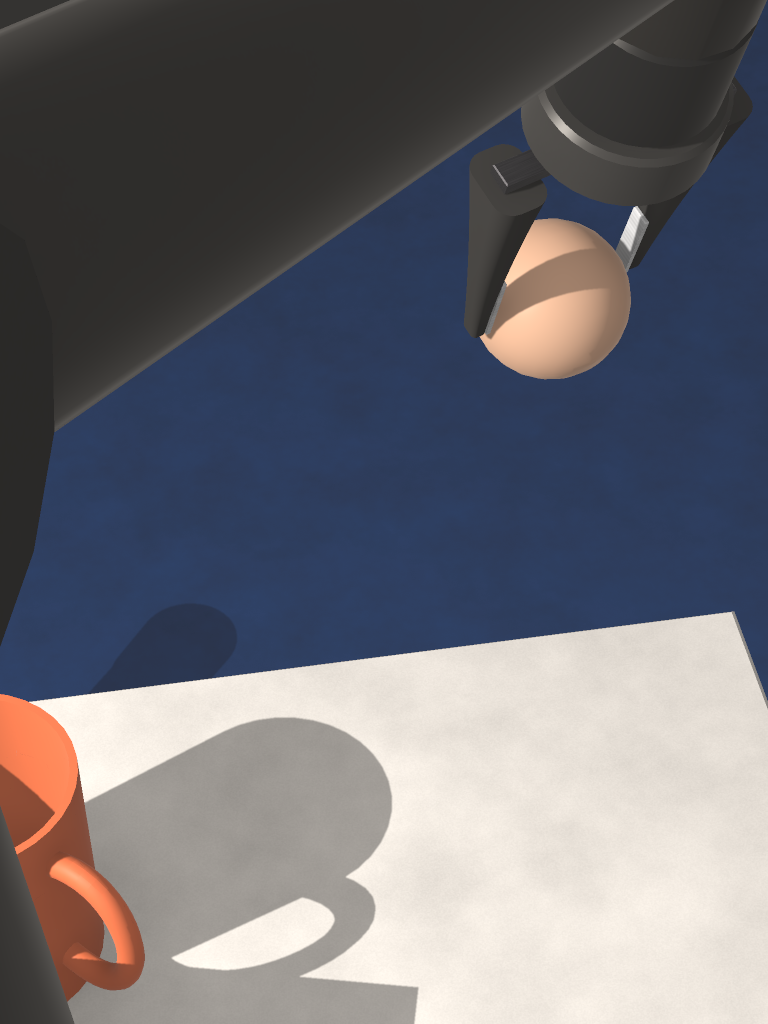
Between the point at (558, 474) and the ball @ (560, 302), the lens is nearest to the ball @ (560, 302).
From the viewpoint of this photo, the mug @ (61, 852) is 80 cm away.
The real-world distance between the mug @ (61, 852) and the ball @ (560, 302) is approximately 30 cm.
